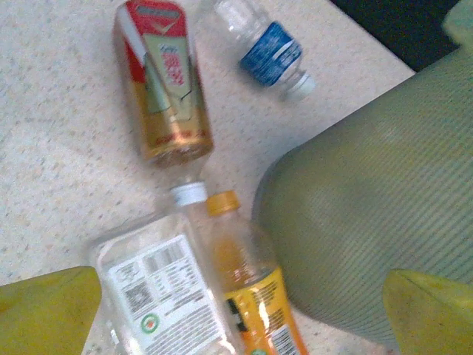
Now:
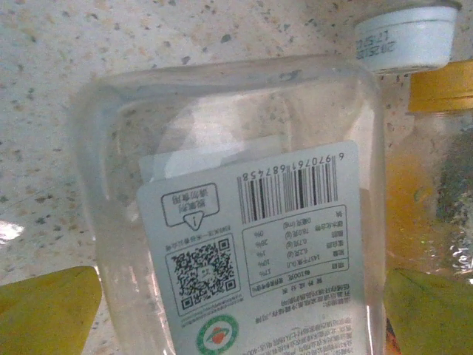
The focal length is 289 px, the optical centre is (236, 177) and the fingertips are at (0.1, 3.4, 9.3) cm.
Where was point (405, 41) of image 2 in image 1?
[185, 195]
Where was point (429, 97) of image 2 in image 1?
[213, 209]
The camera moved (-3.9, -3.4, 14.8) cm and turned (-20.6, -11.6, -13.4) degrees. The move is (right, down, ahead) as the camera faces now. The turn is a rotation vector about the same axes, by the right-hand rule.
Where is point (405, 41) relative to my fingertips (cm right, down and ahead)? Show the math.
Match in image 1: (185, 195)
Lens distortion: small
Corrected for the turn = (185, 195) rotated by (20.6, 11.6, 13.4) degrees = (253, 84)
Shift in x = 253 - 405 = -152 px
Pixels from centre = 253 - 236 = 17 px
Depth = (focal length * move right - pixels from centre * move ahead) / shift = (289 * (-3.9) - 17 * 14.8) / (-152) = (-1127.1 - 251.6) / (-152) = -1378.7 / (-152) = 9.1 cm
Right of the camera = (x - centre x) * depth / focal length = (405 - 236) * 9.1 / 289 = 5.3 cm
Down from the camera = (y - centre y) * depth / focal length = (41 - 177) * 9.1 / 289 = -4.3 cm
From the fingertips = (right, down, depth) - fingertips = (5.3, -4.3, 9.1) - (0.1, 3.4, 9.3) = (5.2, -7.7, -0.2) cm
Between the fingers? no
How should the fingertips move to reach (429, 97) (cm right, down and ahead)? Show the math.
Match in image 1: (213, 209)
Lens distortion: small
Corrected for the turn = (213, 209) rotated by (20.6, 11.6, 13.4) degrees = (278, 105)
Shift in x = 278 - 429 = -151 px
Pixels from centre = 278 - 236 = 42 px
Depth = (focal length * move right - pixels from centre * move ahead) / shift = (289 * (-3.9) - 42 * 14.8) / (-151) = (-1127.1 - 621.6) / (-151) = -1748.7 / (-151) = 11.6 cm
Right of the camera ~ 7.9 cm
Down from the camera ~ -3.2 cm
From the fingertips = (right, down, depth) - fingertips = (7.9, -3.2, 11.6) - (0.1, 3.4, 9.3) = (7.8, -6.6, 2.3) cm
Between the fingers? no
